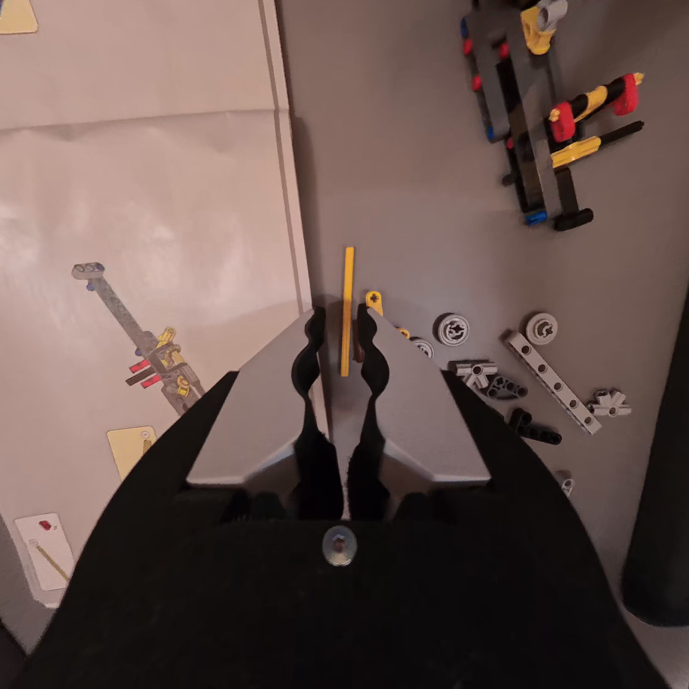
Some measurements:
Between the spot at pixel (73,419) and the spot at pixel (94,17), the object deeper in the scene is the spot at pixel (73,419).
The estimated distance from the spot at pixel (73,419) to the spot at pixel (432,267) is 217 mm.
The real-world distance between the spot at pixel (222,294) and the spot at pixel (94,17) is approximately 130 mm.
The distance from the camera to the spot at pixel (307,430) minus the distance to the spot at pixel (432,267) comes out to -87 mm.
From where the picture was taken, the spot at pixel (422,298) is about 165 mm away.
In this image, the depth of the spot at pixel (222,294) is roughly 150 mm.
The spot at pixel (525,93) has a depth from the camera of 141 mm.
